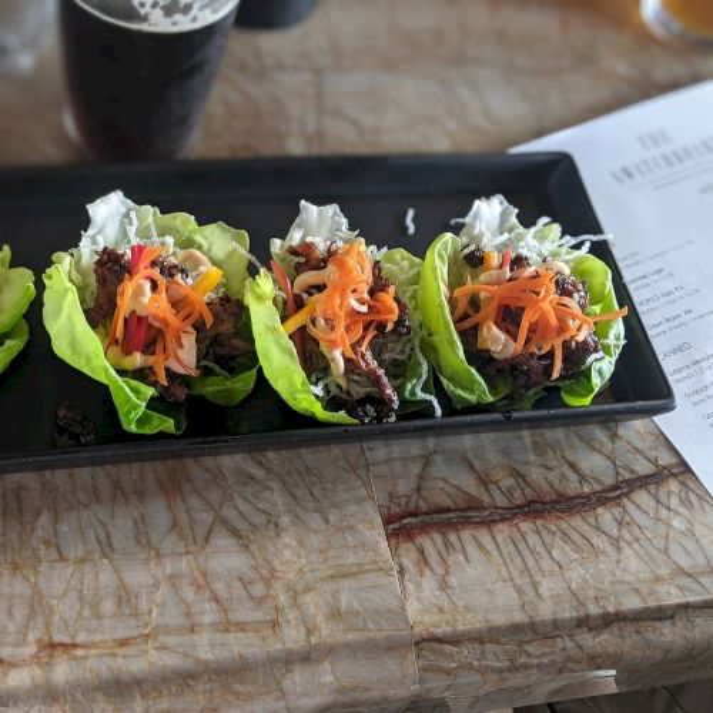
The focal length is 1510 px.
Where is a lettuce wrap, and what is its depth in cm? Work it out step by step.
Position in the image: (154, 311)
Edges: (94, 203), (226, 405)
Size in pixels = √((226 - 94)² + (405 - 203)²) = 241 px
Real size ≈ 9.8 cm
Depth = focal length × real size / size in pixels = 1510 × 9.8 / 241 = 61.4 cm
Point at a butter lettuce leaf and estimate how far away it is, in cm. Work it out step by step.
Position in the image: (120, 237)
Edges: (120, 191), (180, 428)
Size in pixels = √((180 - 120)² + (428 - 191)²) = 244 px
Real size ≈ 10.2 cm
Depth = focal length × real size / size in pixels = 1510 × 10.2 / 244 = 63.1 cm
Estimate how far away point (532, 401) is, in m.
0.640
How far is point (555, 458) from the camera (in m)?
0.644
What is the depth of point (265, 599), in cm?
58.8
